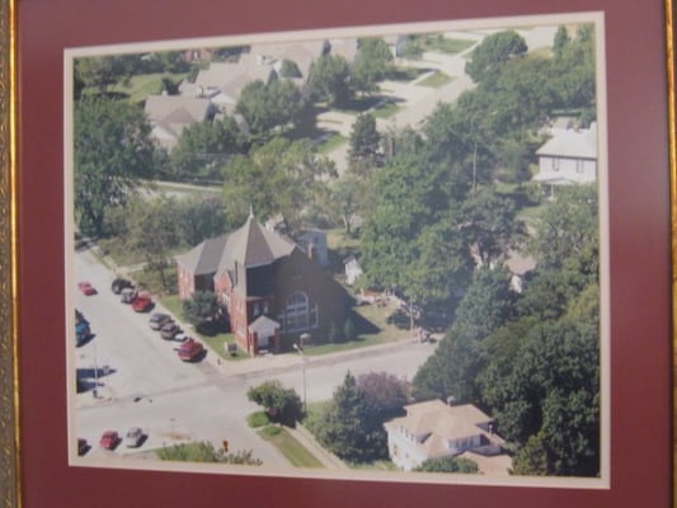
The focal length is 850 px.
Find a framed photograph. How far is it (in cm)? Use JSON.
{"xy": [339, 253], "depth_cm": 81.2}
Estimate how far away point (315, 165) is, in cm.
81.6
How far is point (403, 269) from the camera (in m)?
0.802
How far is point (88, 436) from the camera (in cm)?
84.1
